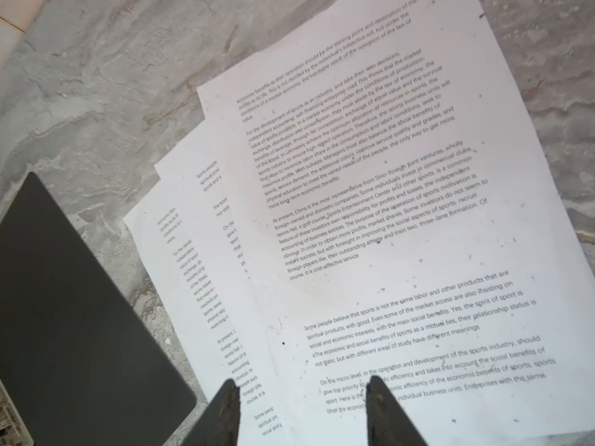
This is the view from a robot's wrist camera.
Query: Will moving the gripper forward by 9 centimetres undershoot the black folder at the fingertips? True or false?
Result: True
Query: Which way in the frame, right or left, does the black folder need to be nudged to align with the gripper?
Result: Right
